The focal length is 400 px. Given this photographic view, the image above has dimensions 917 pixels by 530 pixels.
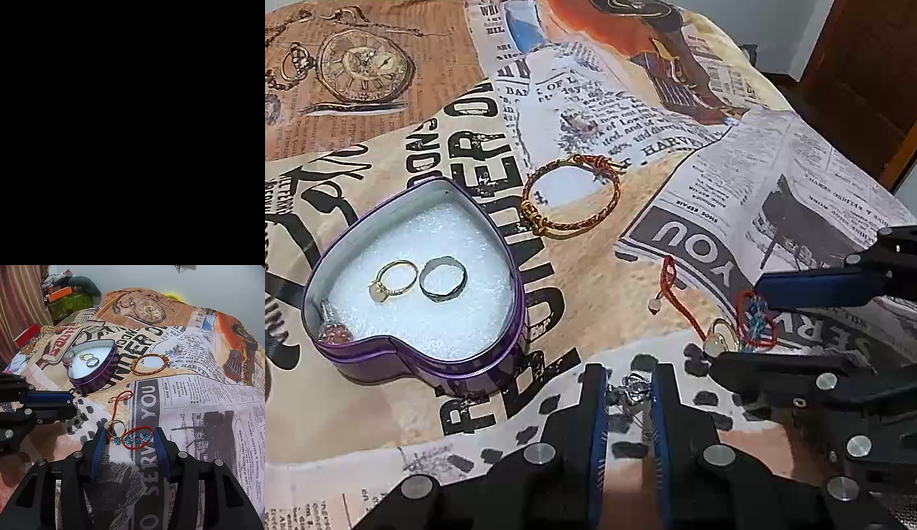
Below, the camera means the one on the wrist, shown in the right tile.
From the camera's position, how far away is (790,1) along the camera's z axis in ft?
4.94

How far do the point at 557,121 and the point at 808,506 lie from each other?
10.93 inches

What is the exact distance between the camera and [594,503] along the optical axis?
0.236 ft

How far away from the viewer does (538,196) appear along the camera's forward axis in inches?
9.13

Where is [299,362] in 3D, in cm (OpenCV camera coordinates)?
(-14.5, 4.6, 15.5)

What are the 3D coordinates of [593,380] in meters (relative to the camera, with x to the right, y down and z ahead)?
(0.001, 0.032, 0.110)

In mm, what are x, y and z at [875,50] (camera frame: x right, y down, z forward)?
(1306, -1043, 1344)

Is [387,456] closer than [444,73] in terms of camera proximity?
Yes

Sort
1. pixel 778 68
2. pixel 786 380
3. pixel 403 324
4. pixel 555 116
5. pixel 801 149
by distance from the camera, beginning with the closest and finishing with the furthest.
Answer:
pixel 786 380, pixel 403 324, pixel 555 116, pixel 801 149, pixel 778 68

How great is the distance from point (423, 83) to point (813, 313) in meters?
0.47

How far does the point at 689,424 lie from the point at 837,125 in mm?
2160

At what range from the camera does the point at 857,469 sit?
77 mm

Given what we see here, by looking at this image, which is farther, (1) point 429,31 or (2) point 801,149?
(1) point 429,31

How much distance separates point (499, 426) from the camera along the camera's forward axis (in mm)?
152

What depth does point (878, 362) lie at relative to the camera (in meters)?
0.14

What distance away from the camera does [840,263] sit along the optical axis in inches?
8.28

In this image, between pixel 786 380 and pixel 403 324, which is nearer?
pixel 786 380

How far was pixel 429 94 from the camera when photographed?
16.43 inches

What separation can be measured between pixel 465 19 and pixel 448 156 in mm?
466

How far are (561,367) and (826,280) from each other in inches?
4.58

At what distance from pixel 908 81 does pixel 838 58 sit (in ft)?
1.39

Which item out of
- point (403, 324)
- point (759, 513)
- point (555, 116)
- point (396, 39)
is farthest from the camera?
point (396, 39)

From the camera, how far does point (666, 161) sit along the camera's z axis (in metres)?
0.23
